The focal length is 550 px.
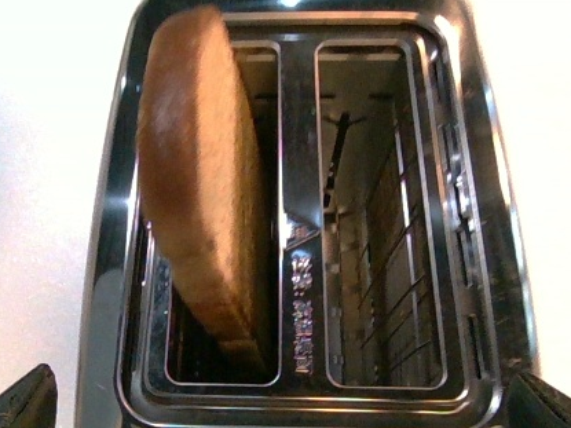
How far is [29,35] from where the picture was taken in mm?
493

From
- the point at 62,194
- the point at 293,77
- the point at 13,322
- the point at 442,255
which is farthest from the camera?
the point at 62,194

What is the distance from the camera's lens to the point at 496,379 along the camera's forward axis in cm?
17.5

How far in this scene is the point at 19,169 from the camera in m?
0.427

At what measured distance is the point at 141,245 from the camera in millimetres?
194

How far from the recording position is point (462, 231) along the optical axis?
200mm

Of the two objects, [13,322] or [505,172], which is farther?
[13,322]

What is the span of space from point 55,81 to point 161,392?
38.1 cm

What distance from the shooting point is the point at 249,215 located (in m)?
0.210

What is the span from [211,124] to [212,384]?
0.275 feet

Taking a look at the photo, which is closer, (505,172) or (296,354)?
(296,354)

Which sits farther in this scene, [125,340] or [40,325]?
[40,325]

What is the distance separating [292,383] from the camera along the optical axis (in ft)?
0.562

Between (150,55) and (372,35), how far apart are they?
0.107 meters

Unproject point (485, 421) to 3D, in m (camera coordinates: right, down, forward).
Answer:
(0.061, 0.064, 0.168)

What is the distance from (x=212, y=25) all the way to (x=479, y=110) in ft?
0.355

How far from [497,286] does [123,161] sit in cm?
14.3

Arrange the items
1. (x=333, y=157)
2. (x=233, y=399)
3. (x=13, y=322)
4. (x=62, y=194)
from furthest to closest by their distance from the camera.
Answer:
(x=62, y=194) → (x=13, y=322) → (x=333, y=157) → (x=233, y=399)

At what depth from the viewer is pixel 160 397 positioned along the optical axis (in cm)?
16.8

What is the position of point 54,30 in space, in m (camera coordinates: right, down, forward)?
(-0.211, -0.167, 0.497)

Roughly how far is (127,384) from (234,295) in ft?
0.153

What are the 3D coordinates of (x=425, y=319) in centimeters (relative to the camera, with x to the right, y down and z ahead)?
(5.0, 3.8, 19.9)

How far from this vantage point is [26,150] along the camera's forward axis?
435 millimetres
